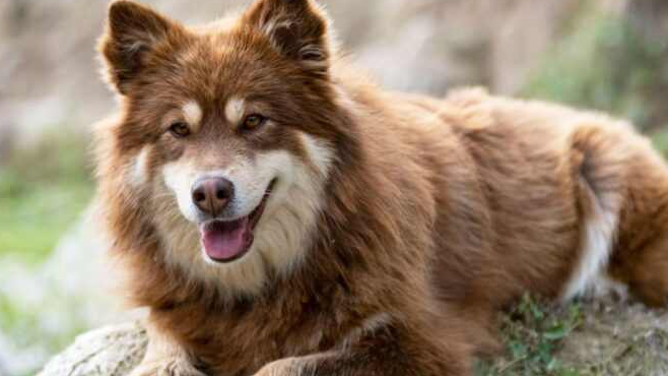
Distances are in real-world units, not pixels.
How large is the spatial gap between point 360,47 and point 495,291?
12.6m

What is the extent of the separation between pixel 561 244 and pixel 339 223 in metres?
1.43

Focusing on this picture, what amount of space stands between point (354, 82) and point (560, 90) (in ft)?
31.7

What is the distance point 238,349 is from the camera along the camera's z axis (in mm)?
4224

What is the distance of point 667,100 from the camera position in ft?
44.3

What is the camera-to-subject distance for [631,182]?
524cm

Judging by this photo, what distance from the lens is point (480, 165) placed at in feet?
16.4

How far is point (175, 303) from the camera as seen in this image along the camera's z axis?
174 inches

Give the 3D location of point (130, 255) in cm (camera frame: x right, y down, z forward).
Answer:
(-88, 29, 444)

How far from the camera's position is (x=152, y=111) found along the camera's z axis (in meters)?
4.14

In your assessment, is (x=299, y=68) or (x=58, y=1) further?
(x=58, y=1)

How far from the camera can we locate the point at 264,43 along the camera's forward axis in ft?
13.7

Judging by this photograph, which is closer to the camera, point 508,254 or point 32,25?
point 508,254

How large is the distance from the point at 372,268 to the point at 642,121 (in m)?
10.1

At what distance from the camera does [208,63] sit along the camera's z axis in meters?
4.11

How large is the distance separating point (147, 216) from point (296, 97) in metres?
0.81

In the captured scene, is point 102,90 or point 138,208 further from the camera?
point 102,90

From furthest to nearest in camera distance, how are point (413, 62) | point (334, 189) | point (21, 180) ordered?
1. point (21, 180)
2. point (413, 62)
3. point (334, 189)

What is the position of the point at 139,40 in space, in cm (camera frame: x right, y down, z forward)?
(-80, -61, 423)

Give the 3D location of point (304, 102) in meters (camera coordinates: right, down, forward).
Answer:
(-0.12, -0.35, 4.13)

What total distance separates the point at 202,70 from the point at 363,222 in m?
0.89

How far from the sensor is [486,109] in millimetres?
5266

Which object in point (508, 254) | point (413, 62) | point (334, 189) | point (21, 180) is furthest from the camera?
point (21, 180)
